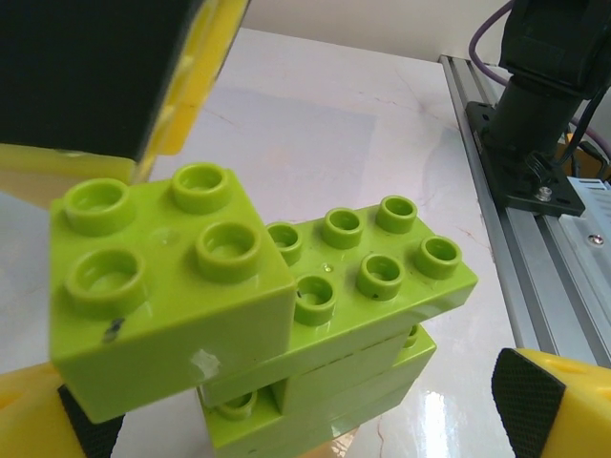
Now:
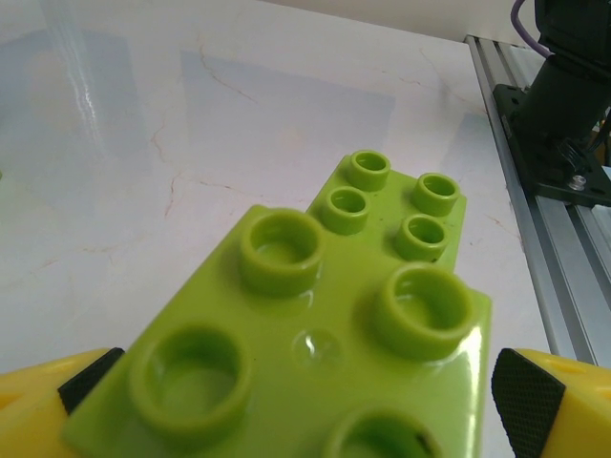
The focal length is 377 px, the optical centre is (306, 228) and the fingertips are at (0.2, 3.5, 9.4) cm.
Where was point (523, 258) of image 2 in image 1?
[493, 267]
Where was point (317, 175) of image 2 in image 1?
[293, 197]
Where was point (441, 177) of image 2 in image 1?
[401, 199]
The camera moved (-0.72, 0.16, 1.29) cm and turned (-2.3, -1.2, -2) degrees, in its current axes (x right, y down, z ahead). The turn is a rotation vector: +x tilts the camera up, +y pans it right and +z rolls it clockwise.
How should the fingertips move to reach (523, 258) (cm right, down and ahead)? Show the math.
In image 1: (493, 267)
Lens distortion: small
With the camera's turn undone = (493, 267) rotated by (2.3, 1.2, 2) degrees = (501, 259)
Disparity in x = 501 - 523 = -22 px
Pixels from centre = 501 - 306 = 195 px
Depth = (focal length × move right - pixels from centre × move ahead) / disparity = (377 × (-0.72) - 195 × 1.29) / (-22) = (-271.44 - 251.55) / (-22) = -522.99 / (-22) = 23.8 cm
Right of the camera ≈ 13.9 cm
Down from the camera ≈ 1.9 cm
Offset = (right, down, depth) - fingertips = (13.9, 1.9, 23.8) - (0.2, 3.5, 9.4) = (13.7, -1.6, 14.4) cm
Between the fingers? no
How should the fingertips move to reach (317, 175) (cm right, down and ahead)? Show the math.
In image 1: (293, 197)
Lens distortion: small, but the parallax is too slight for a reliable depth
Estimated depth ≈ 26.8 cm
Right of the camera = (x - centre x) × depth / focal length = (317 - 306) × 26.8 / 377 = 0.8 cm
Down from the camera = (y - centre y) × depth / focal length = (175 - 228) × 26.8 / 377 = -3.8 cm
Offset = (right, down, depth) - fingertips = (0.8, -3.8, 26.8) - (0.2, 3.5, 9.4) = (0.6, -7.3, 17.4) cm
Between the fingers? no
